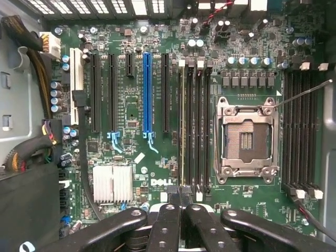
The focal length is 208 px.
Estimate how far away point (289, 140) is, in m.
0.247
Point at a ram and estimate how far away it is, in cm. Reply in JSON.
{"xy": [182, 126], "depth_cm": 22.7}
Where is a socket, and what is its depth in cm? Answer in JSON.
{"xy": [245, 139], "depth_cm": 24.7}
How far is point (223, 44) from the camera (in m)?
0.244
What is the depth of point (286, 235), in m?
0.083
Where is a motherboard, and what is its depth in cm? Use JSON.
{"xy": [173, 152], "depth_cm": 25.0}
